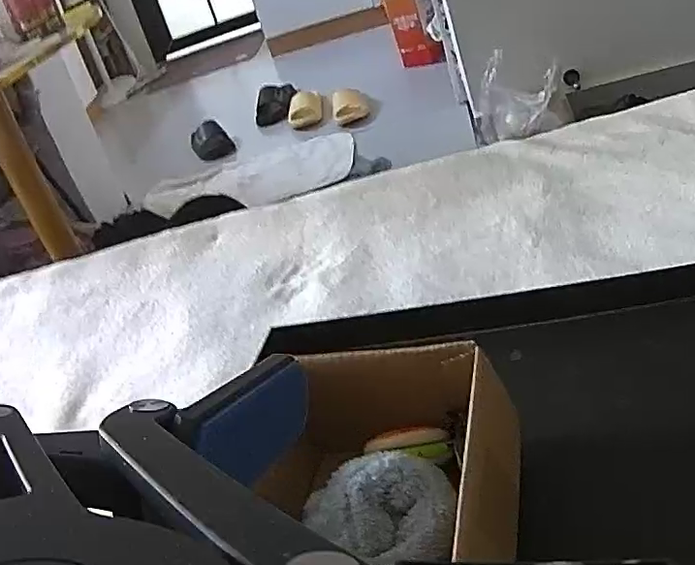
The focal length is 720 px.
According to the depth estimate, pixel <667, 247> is 21.9 inches from the camera.
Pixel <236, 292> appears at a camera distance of 29.2 inches.
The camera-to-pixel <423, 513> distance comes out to 14.9 inches.
